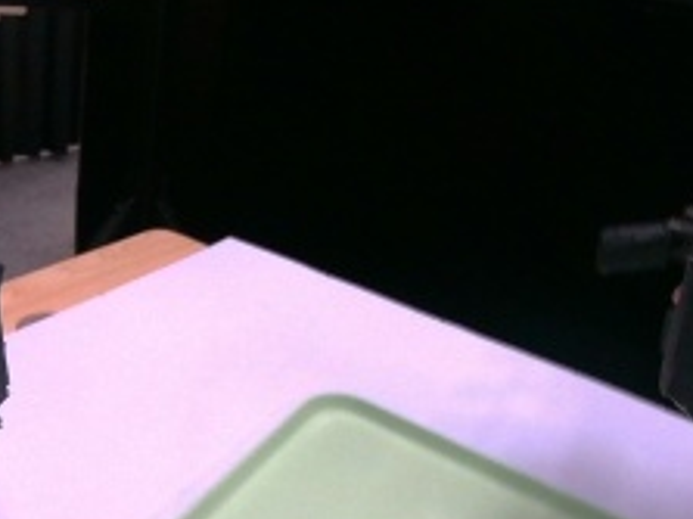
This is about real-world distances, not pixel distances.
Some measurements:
Length of the straight line joining the spot at (x=296, y=343) and the spot at (x=498, y=256)?
80 cm
Give me the depth of the spot at (x=247, y=110).
151 cm
what depth is the spot at (x=184, y=228) at
169 cm
Camera-to-spot at (x=498, y=256) range?
130 cm
So how far away from us is the spot at (x=365, y=160) in this picture?
140 cm
